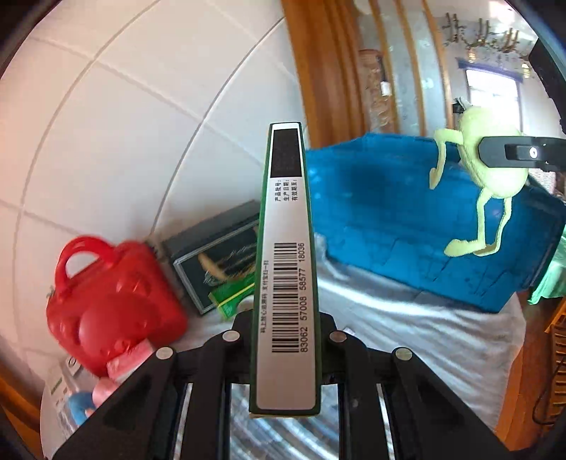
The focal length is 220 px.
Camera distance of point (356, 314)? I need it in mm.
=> 423 mm
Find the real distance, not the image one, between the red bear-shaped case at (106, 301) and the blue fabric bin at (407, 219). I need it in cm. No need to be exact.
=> 55 cm
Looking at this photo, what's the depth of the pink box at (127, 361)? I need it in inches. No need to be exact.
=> 11 in
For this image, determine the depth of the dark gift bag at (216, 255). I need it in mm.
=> 460 mm
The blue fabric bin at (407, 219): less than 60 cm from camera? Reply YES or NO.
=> YES
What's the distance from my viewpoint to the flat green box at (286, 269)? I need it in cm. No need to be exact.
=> 7 cm
